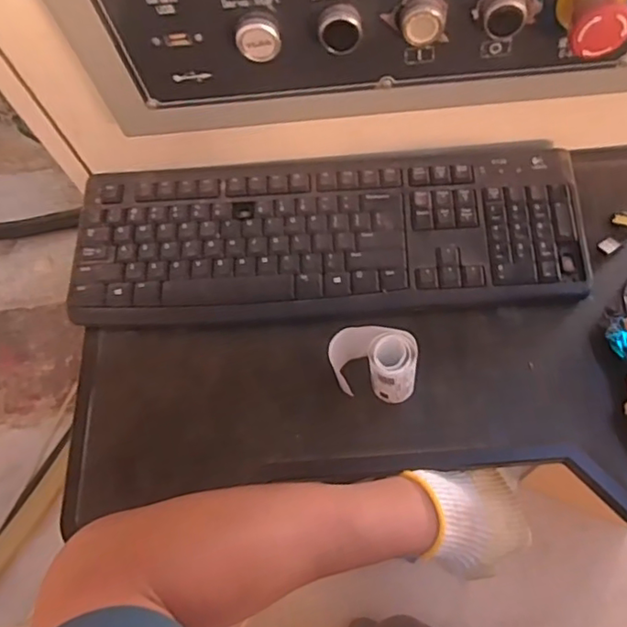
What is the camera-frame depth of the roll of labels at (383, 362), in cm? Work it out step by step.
Opposite edges: (327, 357), (418, 357)
True span parallel to the image plane ≈ 7.0 cm
Span in the image = 418 - 327 = 91 px
Focal length ≈ 590 px
Distance = focal length · true span / span in the image = 590 · 7.0 / 91 = 45.4 cm
